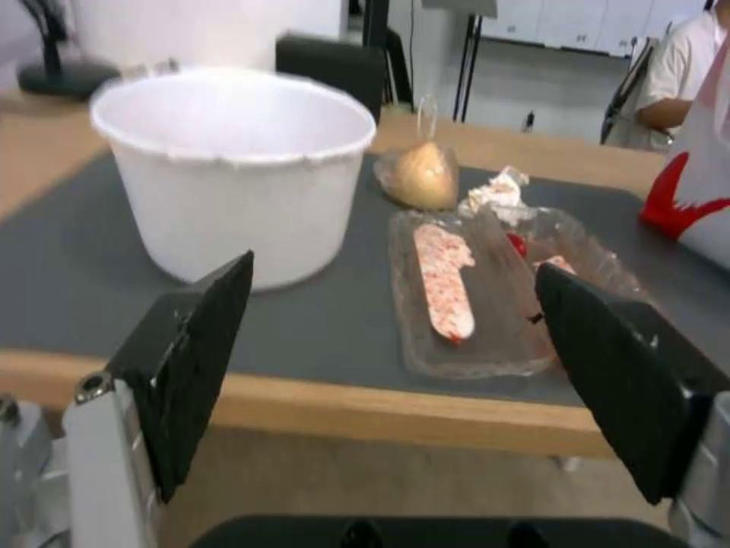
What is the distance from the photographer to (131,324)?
0.850 ft

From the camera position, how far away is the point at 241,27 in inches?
30.03

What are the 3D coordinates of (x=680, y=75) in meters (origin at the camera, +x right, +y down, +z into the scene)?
(1.518, -0.721, 1.755)

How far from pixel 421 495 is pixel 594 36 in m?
2.887

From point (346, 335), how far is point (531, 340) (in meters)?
0.147

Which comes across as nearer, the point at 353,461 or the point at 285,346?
the point at 285,346

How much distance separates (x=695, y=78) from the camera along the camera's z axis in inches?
68.79

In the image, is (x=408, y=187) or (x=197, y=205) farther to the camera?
(x=408, y=187)

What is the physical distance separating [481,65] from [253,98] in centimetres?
287.7

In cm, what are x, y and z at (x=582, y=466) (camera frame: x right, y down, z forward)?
(70.9, 46.4, 118.8)

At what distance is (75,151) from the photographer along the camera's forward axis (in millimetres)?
450

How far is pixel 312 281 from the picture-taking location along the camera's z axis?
320 mm

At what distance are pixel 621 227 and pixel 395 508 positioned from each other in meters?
0.793

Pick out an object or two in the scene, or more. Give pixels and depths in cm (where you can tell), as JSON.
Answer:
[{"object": "crumpled white tissue", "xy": [498, 189], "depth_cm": 46.4}, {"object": "white bowl", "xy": [229, 159], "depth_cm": 22.7}, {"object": "small knotted clear bag", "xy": [422, 171]}, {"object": "clear two-part tray", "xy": [487, 297]}]

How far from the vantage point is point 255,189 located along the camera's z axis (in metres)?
0.245

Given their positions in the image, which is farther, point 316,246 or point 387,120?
point 387,120

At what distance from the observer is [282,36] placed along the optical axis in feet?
2.348

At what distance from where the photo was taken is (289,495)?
3.329ft
